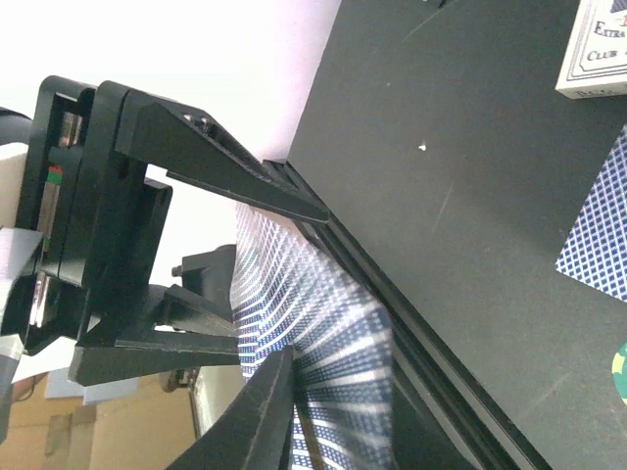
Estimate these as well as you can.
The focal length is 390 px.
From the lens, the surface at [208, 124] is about 6.2 inches away.
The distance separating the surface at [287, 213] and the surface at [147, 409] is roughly 130.0 inches.
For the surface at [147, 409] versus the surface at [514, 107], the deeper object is the surface at [147, 409].
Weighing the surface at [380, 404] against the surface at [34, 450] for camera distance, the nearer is the surface at [380, 404].
